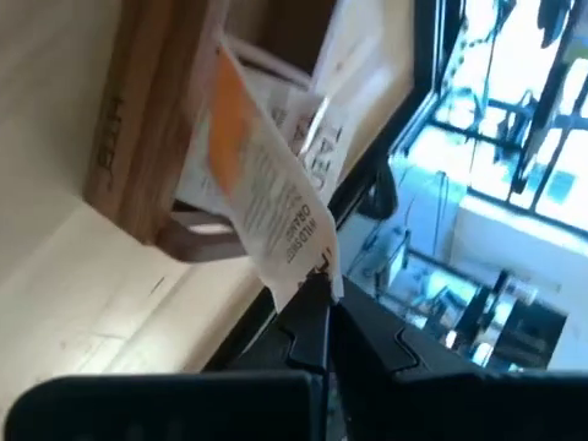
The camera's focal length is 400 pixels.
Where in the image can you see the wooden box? 142,136
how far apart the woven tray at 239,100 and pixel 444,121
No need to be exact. Woven tray not found
